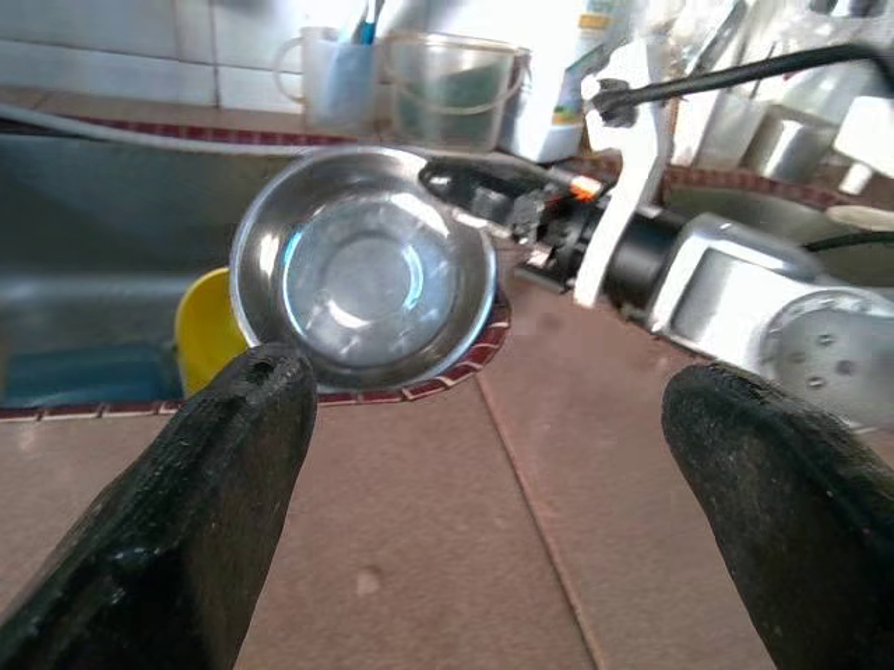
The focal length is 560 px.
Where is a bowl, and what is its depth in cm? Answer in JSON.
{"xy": [355, 271], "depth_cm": 33.0}
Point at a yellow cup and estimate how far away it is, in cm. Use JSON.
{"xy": [206, 328], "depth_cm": 41.6}
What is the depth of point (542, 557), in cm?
19.8
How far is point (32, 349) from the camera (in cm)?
45.2
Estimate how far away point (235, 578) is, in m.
0.069
